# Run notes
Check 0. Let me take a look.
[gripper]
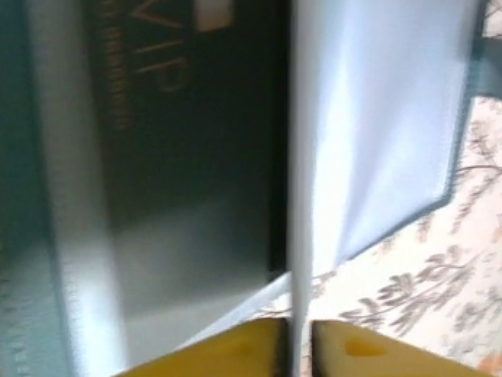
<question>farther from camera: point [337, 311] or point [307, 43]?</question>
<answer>Point [337, 311]</answer>
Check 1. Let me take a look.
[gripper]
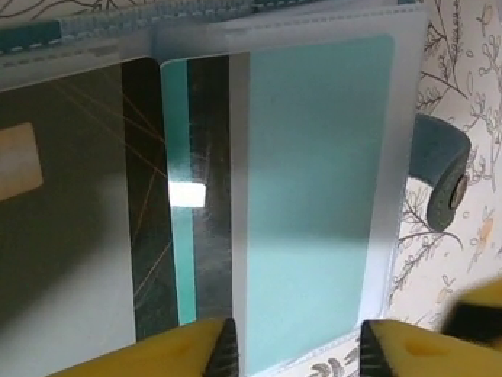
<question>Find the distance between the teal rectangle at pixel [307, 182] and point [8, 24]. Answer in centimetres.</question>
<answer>6.9 centimeters</answer>
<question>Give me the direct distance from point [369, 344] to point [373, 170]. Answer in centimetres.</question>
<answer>5.7 centimeters</answer>
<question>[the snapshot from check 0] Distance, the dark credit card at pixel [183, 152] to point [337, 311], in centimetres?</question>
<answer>10.4 centimeters</answer>
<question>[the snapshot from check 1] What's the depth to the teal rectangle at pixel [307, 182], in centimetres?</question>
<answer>12.7 centimeters</answer>
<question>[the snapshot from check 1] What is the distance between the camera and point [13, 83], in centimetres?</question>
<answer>8.1 centimeters</answer>
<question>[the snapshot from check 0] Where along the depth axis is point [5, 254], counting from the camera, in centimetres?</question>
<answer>10.0 centimeters</answer>
